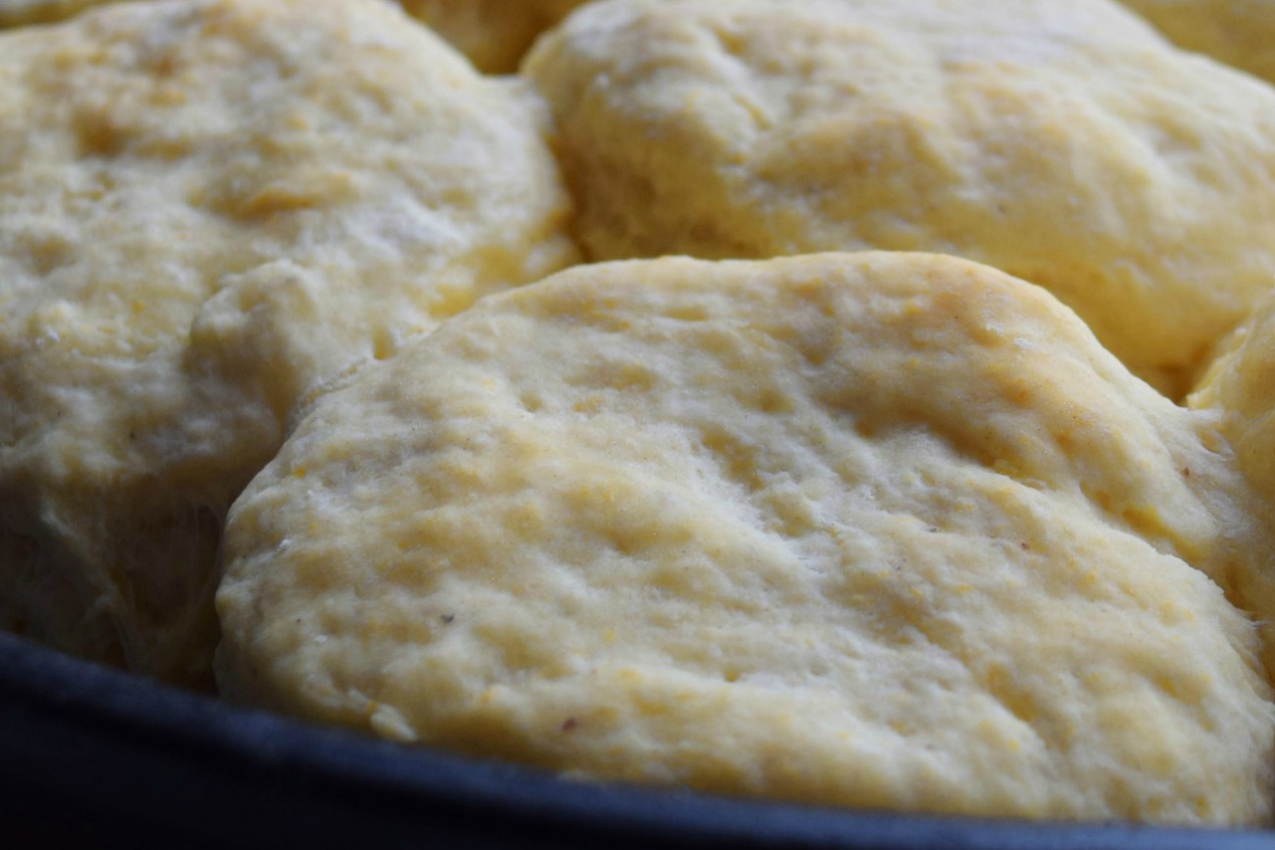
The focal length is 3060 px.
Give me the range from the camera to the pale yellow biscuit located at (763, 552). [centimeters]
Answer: Maybe 21 centimeters.
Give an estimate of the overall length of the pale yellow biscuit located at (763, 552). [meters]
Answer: 0.07 meters, roughly.
